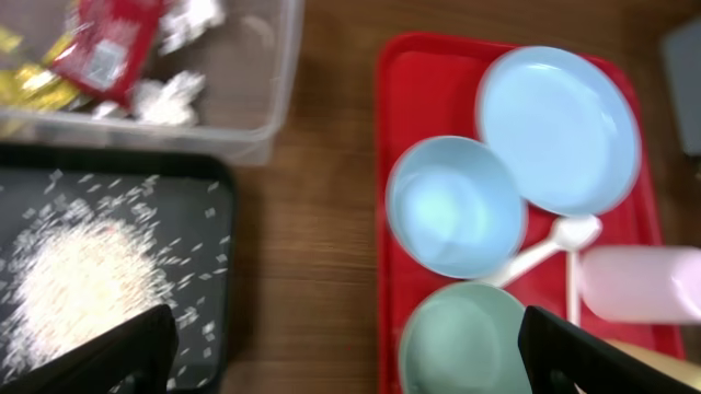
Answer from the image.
fingers closest to the red tray @ column 434, row 65 or the light blue bowl @ column 456, row 206	the light blue bowl
